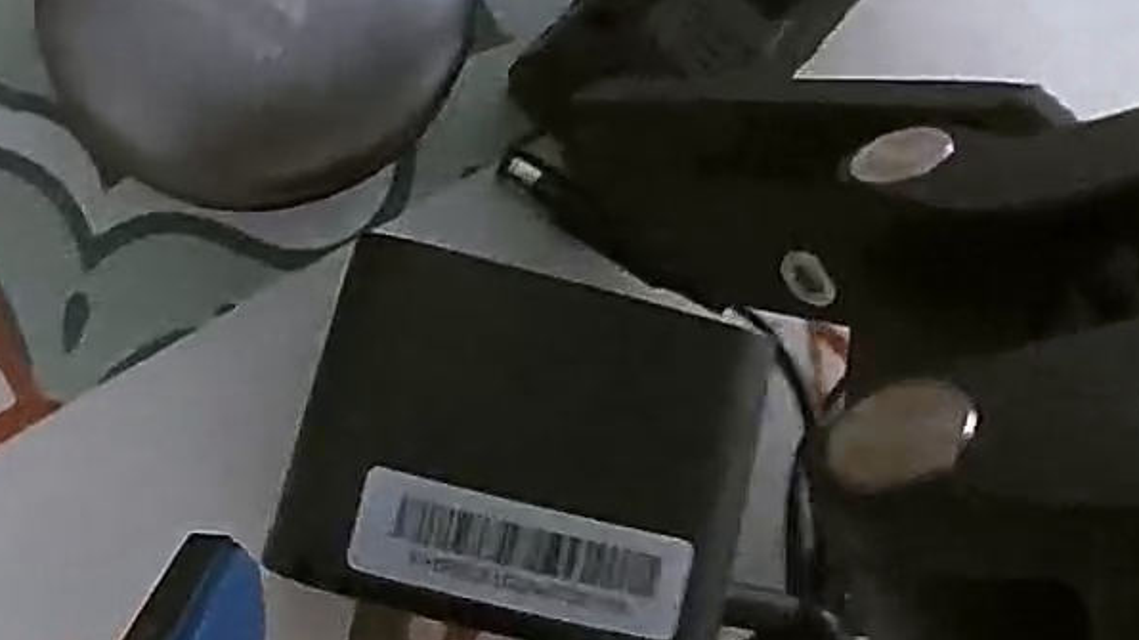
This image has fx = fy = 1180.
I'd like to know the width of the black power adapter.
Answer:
5.2 cm
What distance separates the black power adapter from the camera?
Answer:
13.2 cm
